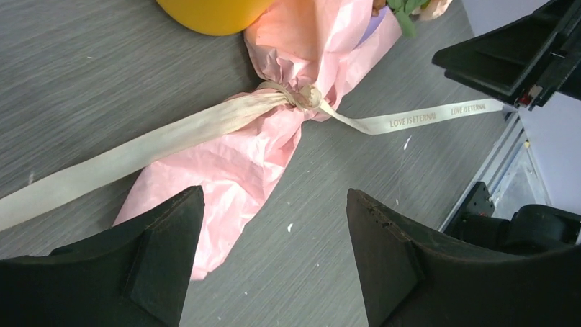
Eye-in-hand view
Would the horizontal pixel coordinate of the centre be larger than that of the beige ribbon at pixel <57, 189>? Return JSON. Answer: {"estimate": "yes"}
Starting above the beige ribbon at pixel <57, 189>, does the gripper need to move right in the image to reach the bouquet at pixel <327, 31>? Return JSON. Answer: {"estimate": "yes"}
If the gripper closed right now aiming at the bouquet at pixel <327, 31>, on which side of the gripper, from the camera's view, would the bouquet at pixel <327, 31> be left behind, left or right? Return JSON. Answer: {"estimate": "right"}
